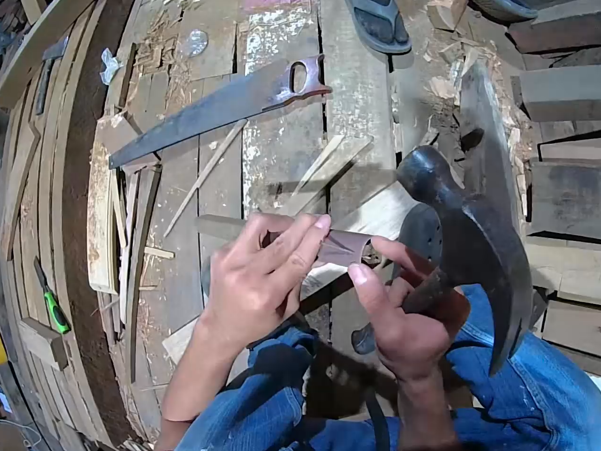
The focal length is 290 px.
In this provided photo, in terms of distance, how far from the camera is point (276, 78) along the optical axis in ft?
1.85

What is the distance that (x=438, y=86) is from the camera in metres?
0.52

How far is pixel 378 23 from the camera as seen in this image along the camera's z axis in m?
0.51

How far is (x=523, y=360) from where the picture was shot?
0.844ft

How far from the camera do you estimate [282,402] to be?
0.29m

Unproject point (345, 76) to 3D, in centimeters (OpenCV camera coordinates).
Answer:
(9.5, -32.5, 57.0)

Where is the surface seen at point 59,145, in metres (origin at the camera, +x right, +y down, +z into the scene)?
(-0.652, -0.215, 0.562)

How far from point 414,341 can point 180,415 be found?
0.950ft

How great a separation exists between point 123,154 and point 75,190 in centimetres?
18.0

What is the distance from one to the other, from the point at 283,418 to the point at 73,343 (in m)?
0.69

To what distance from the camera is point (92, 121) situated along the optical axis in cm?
63.2

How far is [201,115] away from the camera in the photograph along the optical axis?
60.5 cm

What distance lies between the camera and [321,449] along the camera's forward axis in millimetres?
281

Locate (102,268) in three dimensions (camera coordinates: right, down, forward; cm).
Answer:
(-51.8, 11.0, 62.7)

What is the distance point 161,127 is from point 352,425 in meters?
0.74

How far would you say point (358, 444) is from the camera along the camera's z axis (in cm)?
33.3
